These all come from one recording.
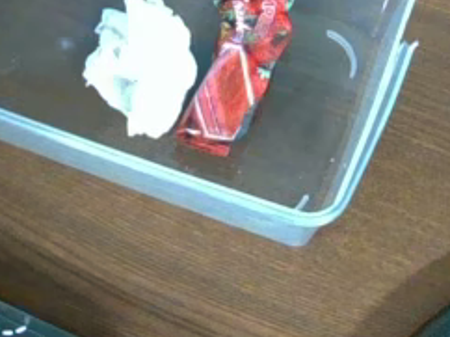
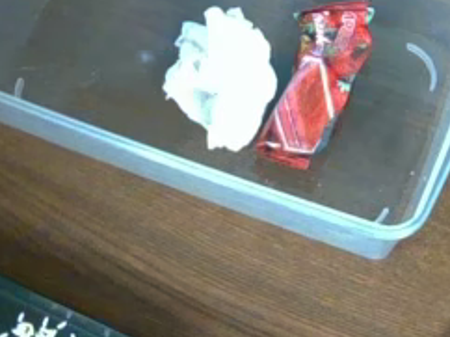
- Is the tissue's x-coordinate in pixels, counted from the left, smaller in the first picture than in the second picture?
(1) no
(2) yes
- (2) yes
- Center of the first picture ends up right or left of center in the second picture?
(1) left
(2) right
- (2) right
